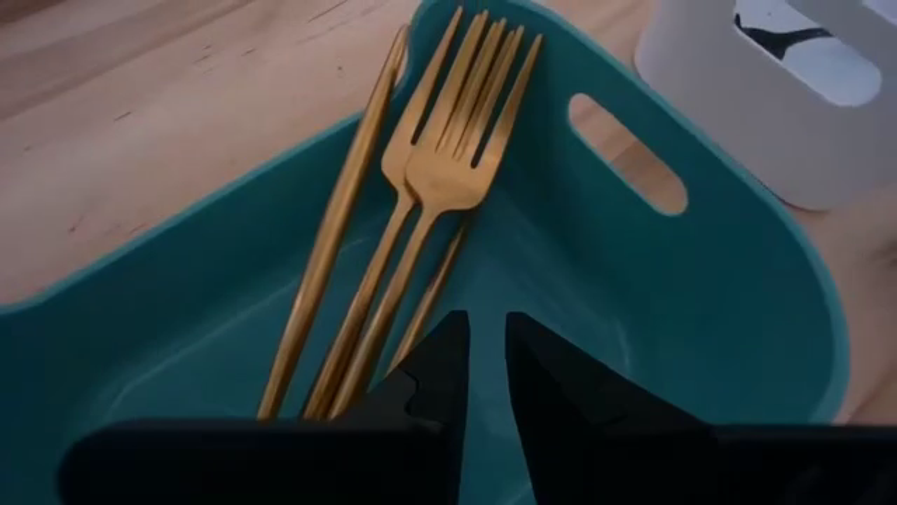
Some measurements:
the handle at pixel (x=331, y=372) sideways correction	left 4.4 centimeters
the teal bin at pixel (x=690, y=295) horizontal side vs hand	right
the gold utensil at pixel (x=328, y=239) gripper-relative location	left 4.8 centimeters, up 1.4 centimeters, forward 3.5 centimeters
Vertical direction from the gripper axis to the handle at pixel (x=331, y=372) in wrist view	down
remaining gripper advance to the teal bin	2.6 centimeters
